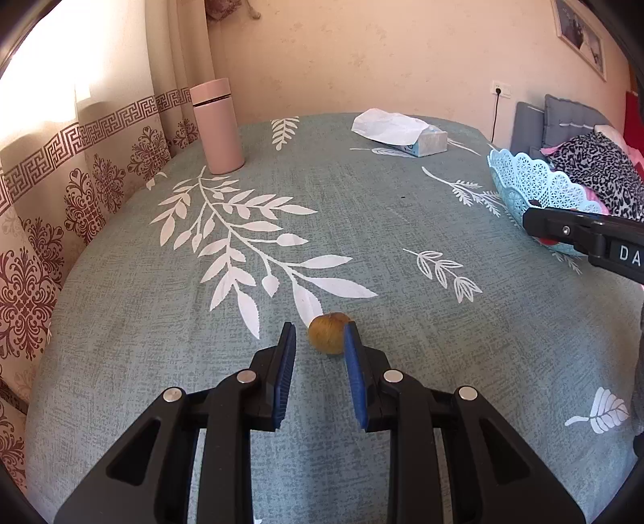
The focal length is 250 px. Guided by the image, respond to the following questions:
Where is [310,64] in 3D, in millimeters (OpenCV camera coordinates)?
(-41, -940, 874)

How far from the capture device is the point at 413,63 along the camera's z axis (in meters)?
0.87

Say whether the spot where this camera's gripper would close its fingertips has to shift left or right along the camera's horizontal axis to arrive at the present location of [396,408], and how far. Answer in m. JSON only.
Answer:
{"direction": "right", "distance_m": 0.025}

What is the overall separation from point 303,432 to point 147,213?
0.33 metres

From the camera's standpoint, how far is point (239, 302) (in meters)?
0.18

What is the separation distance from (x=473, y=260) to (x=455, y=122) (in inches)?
21.11

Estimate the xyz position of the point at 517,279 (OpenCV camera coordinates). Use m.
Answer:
(0.178, 0.012, 0.170)

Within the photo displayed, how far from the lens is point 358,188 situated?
292mm

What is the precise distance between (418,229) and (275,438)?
215 millimetres

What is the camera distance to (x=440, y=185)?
29.5 centimetres

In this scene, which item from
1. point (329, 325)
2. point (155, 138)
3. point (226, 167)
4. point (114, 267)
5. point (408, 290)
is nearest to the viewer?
point (329, 325)

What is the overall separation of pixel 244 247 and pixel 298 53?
3.726ft

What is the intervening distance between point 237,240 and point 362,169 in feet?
0.66

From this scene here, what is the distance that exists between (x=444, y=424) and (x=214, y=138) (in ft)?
1.38

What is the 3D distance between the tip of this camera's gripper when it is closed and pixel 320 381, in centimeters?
3.2

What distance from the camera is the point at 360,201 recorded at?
0.887 ft

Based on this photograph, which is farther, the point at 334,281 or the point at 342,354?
the point at 334,281

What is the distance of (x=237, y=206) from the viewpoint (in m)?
0.28

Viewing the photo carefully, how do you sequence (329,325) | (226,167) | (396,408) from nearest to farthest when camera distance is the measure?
(396,408) → (329,325) → (226,167)

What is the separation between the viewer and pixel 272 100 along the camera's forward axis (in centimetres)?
98.4

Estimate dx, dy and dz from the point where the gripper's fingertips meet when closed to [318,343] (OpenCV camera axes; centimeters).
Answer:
(0.0, 0.8, 0.2)

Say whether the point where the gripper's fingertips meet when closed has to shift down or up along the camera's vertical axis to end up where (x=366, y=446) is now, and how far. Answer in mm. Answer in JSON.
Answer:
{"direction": "down", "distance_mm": 58}

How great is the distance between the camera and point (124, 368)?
13.1 centimetres

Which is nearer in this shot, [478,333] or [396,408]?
[396,408]

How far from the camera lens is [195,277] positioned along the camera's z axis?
197mm

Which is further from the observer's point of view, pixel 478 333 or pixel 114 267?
pixel 114 267

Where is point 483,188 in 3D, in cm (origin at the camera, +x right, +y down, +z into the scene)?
(23.7, -11.2, 29.0)
